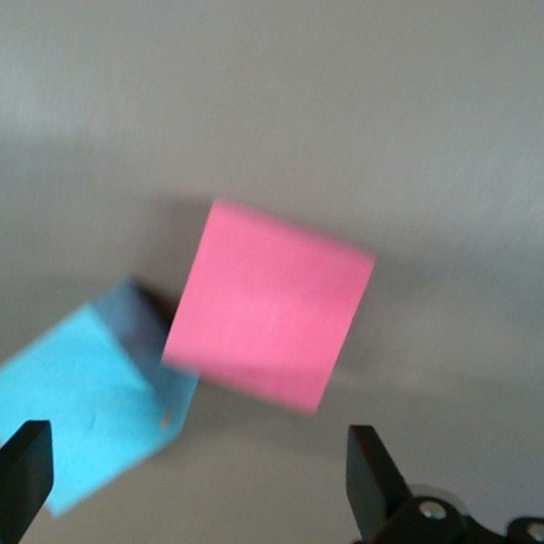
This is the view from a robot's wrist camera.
The lateral correction needed for the bright pink block at pixel [275, 289] is to the right.
Getting the fingertips onto the light blue block at pixel [91, 377] requires moving 0.041 m left, 0.017 m up and 0.021 m forward.
To line up on the bright pink block at pixel [275, 289], the camera view shows the gripper should go up.
Measured along the approach axis, the fingertips are short of the bright pink block at pixel [275, 289] by 0.013 m.
